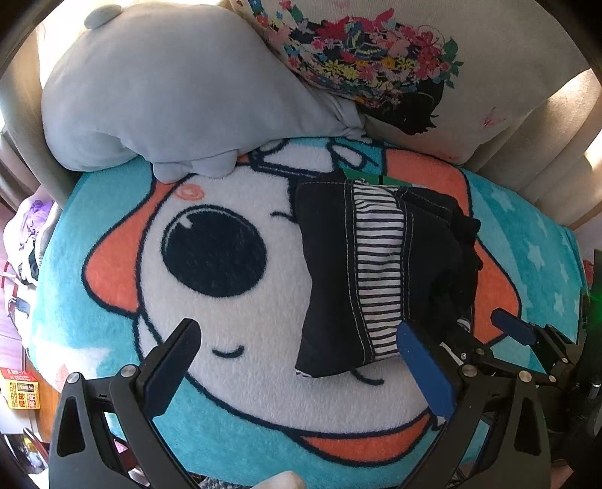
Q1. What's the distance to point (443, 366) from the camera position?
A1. Roughly 0.065 m from the viewpoint.

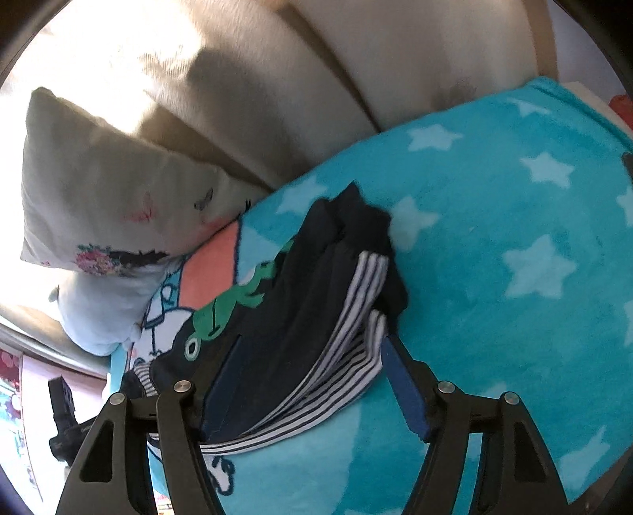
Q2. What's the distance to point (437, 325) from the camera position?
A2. Roughly 0.146 m from the viewpoint.

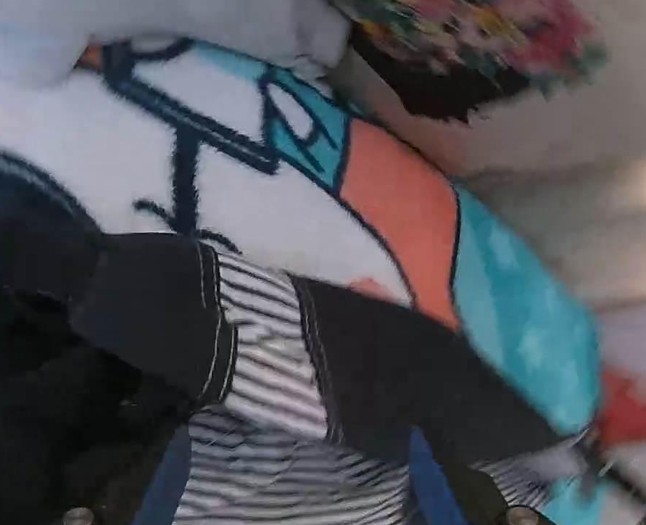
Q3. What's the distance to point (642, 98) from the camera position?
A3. Roughly 0.190 m from the viewpoint.

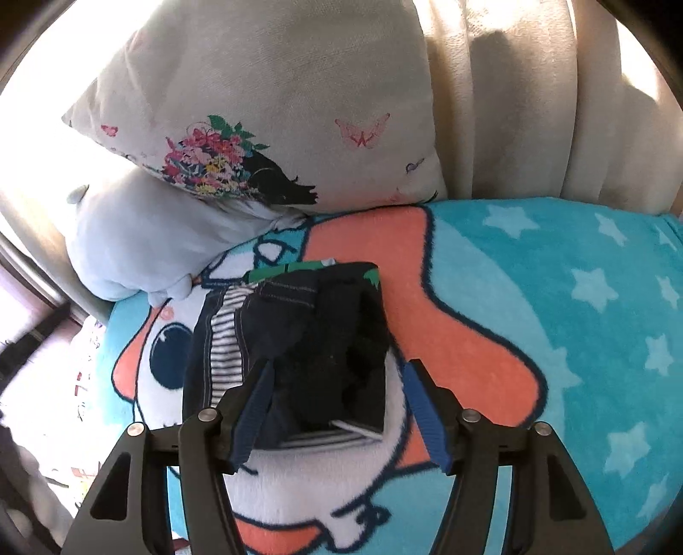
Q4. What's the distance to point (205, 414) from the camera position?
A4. Roughly 0.073 m from the viewpoint.

